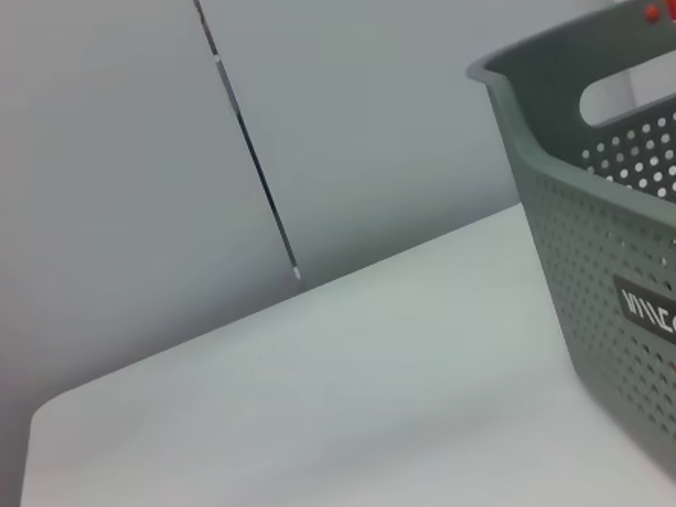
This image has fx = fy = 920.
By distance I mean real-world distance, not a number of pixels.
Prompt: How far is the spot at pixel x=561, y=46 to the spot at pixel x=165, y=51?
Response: I get 0.377 meters.

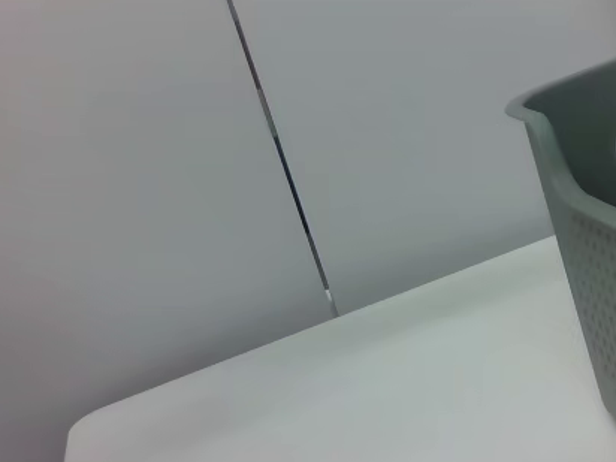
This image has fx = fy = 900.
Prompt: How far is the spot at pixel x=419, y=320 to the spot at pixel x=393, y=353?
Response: I get 0.056 meters.

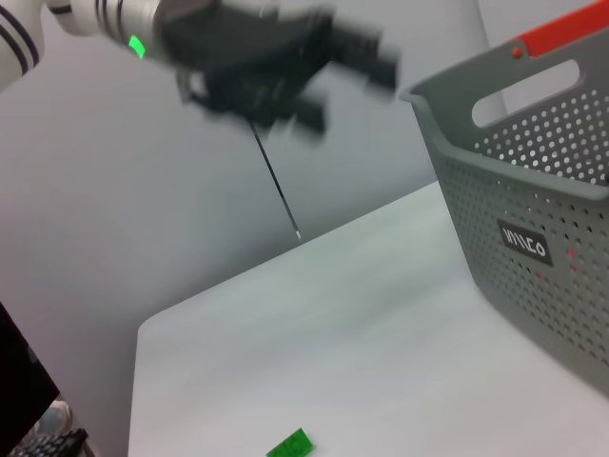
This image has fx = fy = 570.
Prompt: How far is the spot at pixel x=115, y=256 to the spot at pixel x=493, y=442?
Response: I get 0.551 meters.

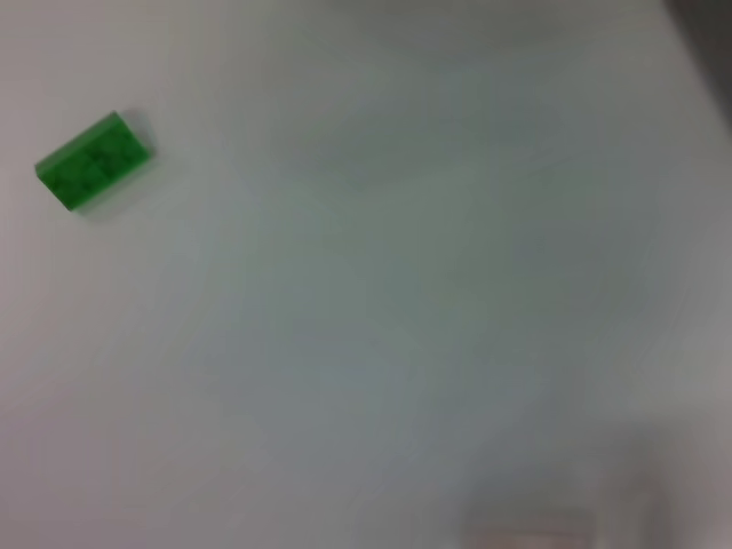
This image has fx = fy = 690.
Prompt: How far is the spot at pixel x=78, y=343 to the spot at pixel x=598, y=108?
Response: I get 0.181 meters.

